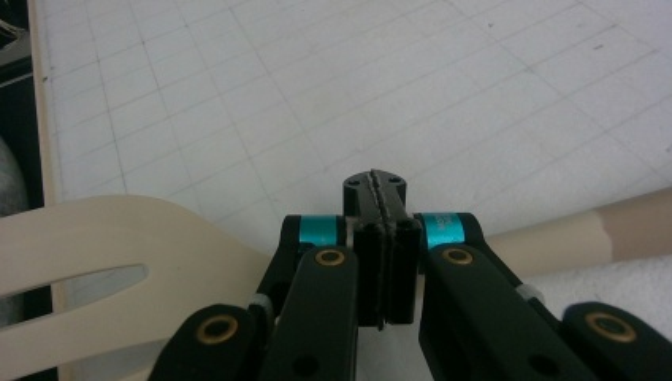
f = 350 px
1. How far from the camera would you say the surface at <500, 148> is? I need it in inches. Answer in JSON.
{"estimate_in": 5.0}
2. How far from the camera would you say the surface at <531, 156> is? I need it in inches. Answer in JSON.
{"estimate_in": 4.9}
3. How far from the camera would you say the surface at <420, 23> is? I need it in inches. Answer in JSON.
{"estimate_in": 6.5}
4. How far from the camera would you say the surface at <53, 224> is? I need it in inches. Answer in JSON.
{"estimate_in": 3.8}
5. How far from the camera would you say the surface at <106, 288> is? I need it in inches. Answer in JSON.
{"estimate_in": 3.9}
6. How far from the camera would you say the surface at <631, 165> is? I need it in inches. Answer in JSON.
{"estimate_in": 4.6}
